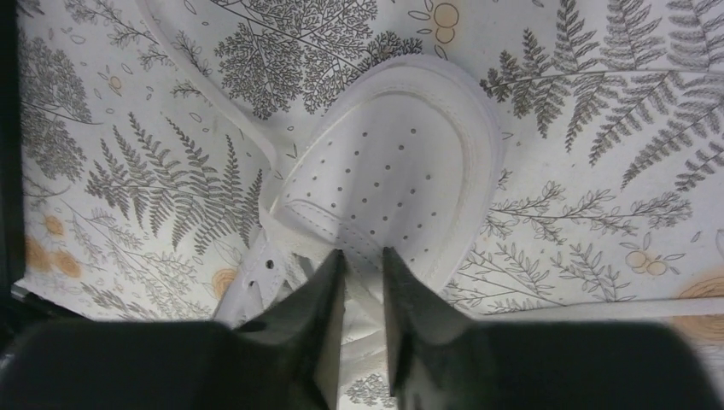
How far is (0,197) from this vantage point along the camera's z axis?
0.930 ft

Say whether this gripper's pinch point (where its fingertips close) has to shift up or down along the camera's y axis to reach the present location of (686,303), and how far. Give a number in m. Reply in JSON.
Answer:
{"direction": "down", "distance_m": 0.029}

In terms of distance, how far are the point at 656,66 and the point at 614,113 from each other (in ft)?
0.072

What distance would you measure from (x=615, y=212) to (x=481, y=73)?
93 millimetres

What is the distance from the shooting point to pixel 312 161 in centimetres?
14.7

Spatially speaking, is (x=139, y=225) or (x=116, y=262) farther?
(x=116, y=262)

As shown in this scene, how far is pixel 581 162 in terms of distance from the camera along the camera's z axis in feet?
0.562

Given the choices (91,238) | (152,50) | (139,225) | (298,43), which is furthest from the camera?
(91,238)

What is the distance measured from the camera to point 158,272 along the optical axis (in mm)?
293

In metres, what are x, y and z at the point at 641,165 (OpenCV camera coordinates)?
(0.125, -0.020, 0.165)

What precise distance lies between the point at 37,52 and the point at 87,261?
6.64 inches

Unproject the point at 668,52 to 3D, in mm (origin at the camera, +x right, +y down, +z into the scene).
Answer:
(121, -63, 146)

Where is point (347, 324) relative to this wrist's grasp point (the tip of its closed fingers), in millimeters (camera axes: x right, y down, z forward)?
(-6, 29, 4)

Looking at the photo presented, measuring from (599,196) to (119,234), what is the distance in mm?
327

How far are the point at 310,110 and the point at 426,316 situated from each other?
14.9cm

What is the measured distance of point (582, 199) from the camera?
0.178 metres

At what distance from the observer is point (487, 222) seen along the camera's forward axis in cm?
19.7

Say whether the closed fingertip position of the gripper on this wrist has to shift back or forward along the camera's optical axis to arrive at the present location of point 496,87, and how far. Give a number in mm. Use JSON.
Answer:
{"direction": "forward", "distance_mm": 20}

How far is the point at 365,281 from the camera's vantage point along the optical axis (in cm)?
14.6

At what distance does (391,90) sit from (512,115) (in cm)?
6.8

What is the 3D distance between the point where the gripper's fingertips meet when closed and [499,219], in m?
0.085

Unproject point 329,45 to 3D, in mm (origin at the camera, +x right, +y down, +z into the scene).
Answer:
(-18, -81, 183)

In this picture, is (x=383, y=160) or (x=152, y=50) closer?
(x=383, y=160)

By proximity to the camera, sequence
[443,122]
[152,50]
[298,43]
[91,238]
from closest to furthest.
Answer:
[443,122] → [298,43] → [152,50] → [91,238]

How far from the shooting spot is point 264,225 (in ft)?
0.491

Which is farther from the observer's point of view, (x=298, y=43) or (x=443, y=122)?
(x=298, y=43)

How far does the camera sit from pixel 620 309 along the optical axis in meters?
0.195
